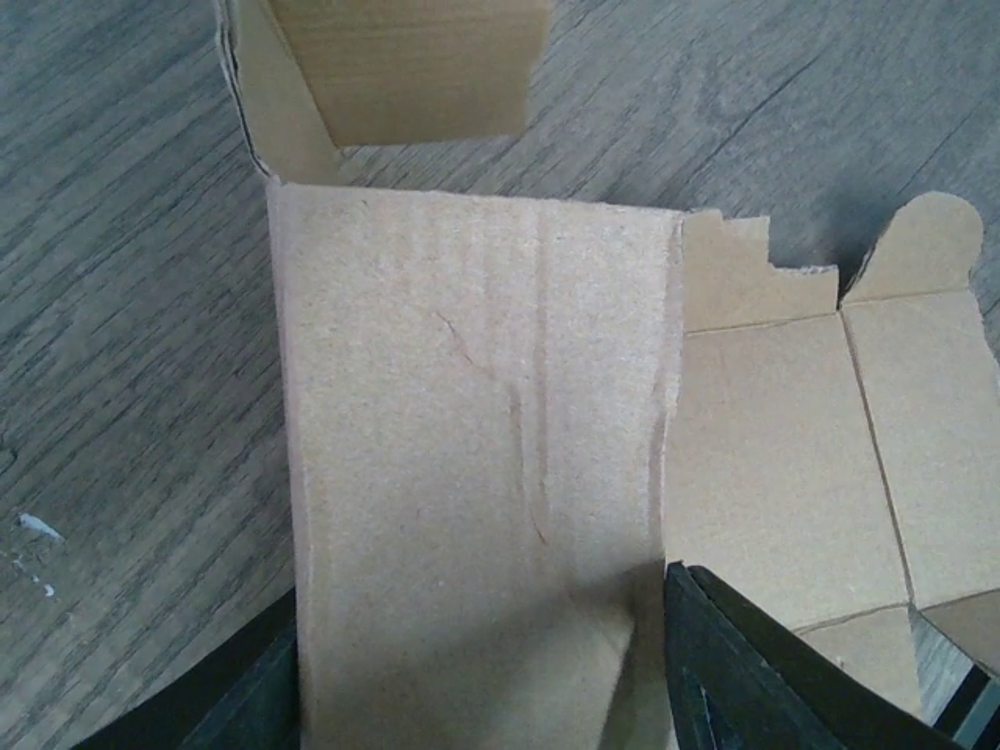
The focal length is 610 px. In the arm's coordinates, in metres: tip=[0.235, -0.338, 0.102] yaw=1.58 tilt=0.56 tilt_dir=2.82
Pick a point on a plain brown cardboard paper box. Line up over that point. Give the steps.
Plain brown cardboard paper box: at (480, 496)
Spot straight below the gripper: (510, 603)
Offset right in the image: about -0.007 m
Offset up in the image: about 0.018 m
Image right, in the arm's axes = (cos(yaw), sin(yaw)) = (cos(1.58), sin(1.58)) = (-0.009, 1.000)
Image up, in the arm's axes = (-sin(yaw), cos(yaw)) = (-1.000, -0.009)
Move = offset right * image right + offset up * image up = -0.007 * (-0.009, 1.000) + 0.018 * (-1.000, -0.009) = (-0.018, -0.007) m
New position = tip + move = (0.235, -0.338) + (-0.018, -0.007) = (0.217, -0.345) m
Length of the move = sqrt((-0.018)^2 + (-0.007)^2) = 0.019 m
Lined up before moving (within 0.02 m)? 0.019 < 0.02, so yes
